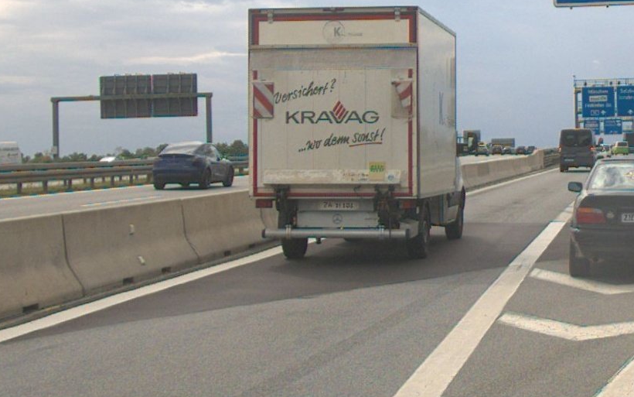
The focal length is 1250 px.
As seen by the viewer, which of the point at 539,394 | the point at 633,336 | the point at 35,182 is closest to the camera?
the point at 539,394

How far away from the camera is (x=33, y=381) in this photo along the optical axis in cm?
864

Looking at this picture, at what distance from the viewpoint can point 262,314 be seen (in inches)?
455

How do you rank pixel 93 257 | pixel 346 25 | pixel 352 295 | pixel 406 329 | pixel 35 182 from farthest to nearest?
pixel 35 182, pixel 346 25, pixel 93 257, pixel 352 295, pixel 406 329

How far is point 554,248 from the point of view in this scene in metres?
18.2

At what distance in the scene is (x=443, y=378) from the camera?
8.28 meters

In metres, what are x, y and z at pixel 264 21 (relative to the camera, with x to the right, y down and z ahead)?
(-0.62, -2.04, 15.22)

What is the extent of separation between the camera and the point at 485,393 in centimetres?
778

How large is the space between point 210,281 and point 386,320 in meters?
3.90

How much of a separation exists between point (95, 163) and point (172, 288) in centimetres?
4128

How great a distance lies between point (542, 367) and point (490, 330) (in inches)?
73.1

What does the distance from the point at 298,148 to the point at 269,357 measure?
620 centimetres

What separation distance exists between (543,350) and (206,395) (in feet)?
8.89

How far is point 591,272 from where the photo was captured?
541 inches

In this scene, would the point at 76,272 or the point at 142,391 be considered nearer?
the point at 142,391

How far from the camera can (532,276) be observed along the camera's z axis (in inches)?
560

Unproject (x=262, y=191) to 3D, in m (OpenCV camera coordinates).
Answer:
(-0.65, -0.08, 15.32)

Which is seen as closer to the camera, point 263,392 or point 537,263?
point 263,392

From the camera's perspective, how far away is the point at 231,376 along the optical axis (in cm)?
857

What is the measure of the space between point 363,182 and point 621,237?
331 cm

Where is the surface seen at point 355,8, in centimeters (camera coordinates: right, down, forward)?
(45, -216, 1487)

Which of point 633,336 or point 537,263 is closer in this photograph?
point 633,336

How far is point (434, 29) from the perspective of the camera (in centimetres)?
1655
